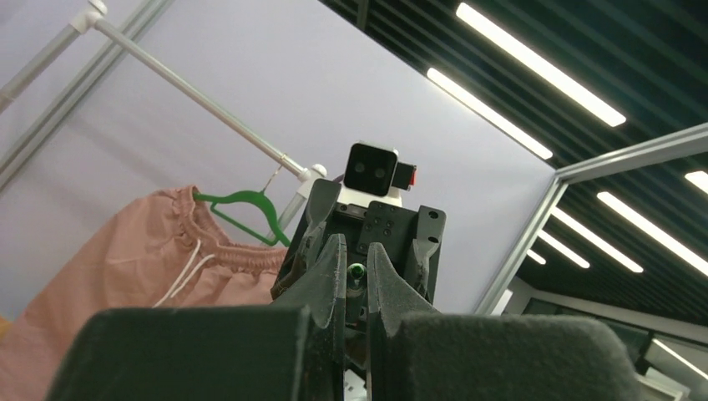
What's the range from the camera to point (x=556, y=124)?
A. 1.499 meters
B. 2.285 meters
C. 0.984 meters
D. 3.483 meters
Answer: B.
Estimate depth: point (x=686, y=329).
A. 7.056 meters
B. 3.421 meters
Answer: B.
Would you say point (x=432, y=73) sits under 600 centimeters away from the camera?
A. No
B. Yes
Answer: B.
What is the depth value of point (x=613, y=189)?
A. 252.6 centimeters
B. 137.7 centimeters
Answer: A.
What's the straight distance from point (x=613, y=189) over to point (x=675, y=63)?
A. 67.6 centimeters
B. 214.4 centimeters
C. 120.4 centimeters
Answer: C.
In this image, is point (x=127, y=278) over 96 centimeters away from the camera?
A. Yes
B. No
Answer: B.
